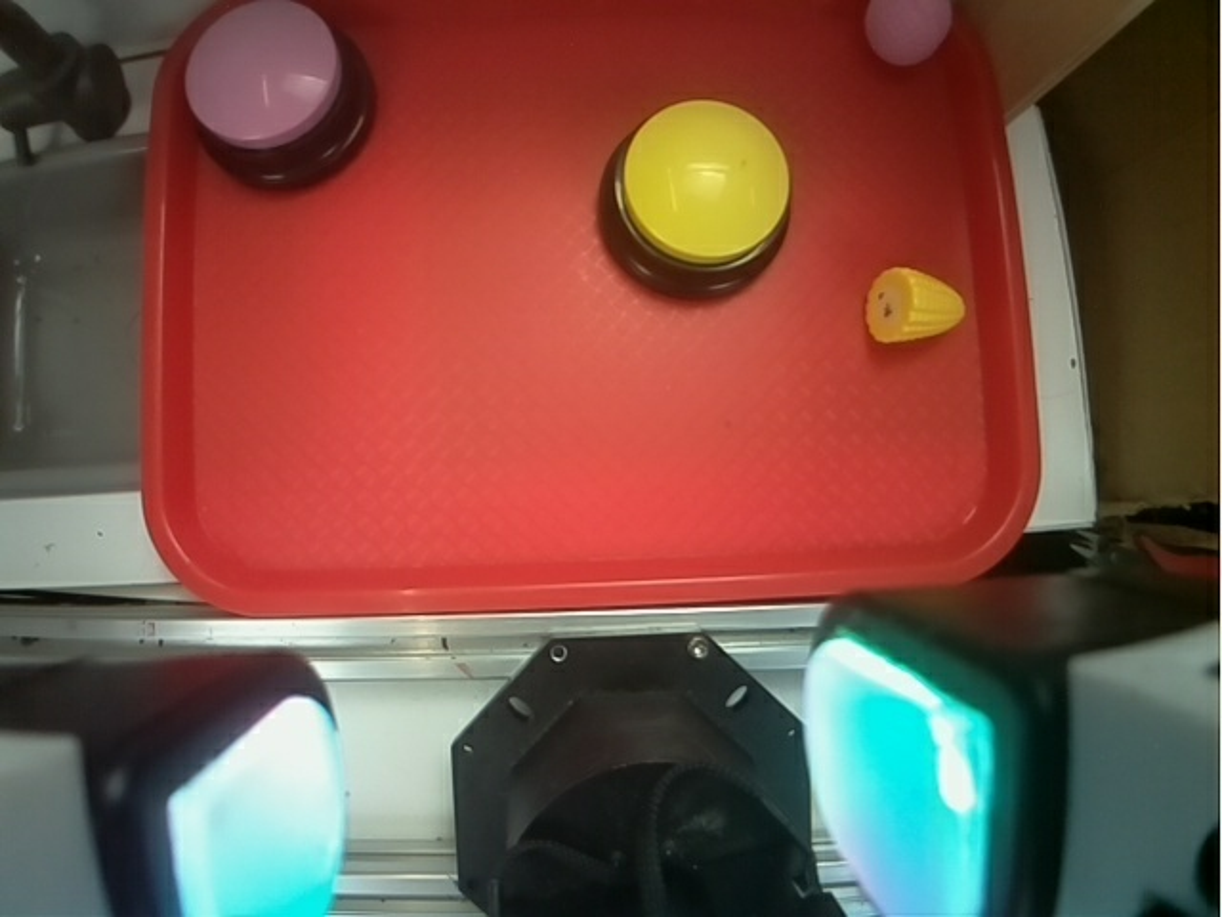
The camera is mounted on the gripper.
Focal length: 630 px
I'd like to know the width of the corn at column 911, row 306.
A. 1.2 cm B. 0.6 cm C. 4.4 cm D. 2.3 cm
C.
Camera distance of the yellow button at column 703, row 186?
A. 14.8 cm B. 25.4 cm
B.
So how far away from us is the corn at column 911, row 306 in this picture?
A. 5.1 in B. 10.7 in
B.
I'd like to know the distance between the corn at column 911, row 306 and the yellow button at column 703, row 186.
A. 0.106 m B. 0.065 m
A.
